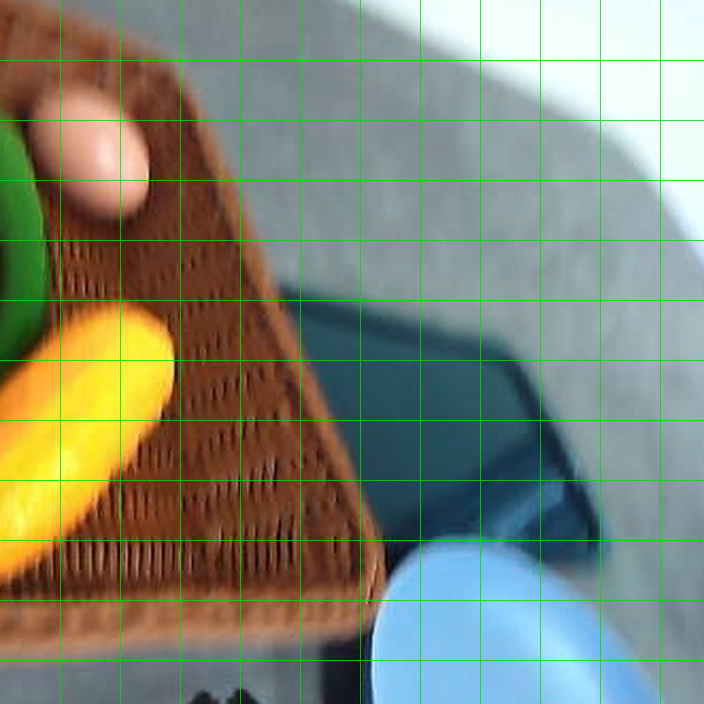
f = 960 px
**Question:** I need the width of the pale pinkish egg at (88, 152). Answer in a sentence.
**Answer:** The pale pinkish egg at (88, 152) is approximately 0.063 m in width.

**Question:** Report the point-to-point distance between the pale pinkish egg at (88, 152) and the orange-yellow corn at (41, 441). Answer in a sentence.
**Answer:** In the real scene, the pale pinkish egg at (88, 152) and the orange-yellow corn at (41, 441) are separated by 0.177 m, point to point.

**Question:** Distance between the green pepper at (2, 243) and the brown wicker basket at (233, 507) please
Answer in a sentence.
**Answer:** A string stretched from the green pepper at (2, 243) to the brown wicker basket at (233, 507) would measure 0.130 m.

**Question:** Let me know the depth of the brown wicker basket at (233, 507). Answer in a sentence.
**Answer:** As far as I can tell, the brown wicker basket at (233, 507) is 0.372 m from the camera.

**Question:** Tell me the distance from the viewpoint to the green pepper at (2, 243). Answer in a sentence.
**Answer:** From the viewpoint of this photo, the green pepper at (2, 243) is 0.355 m away.

